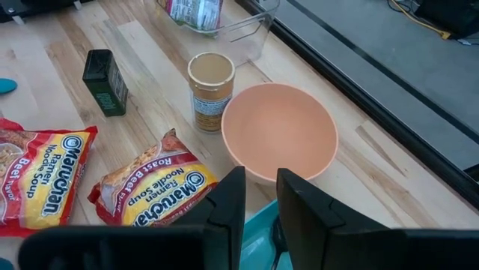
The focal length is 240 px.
Answer with one object name: which is closer to the gripper's fingertips, the peach bowl at (278, 127) or the teal tray at (258, 251)?
The teal tray.

Which of the small jar and the dark green box at (102, 76) is the more distant one from the gripper's fingertips?
The dark green box.

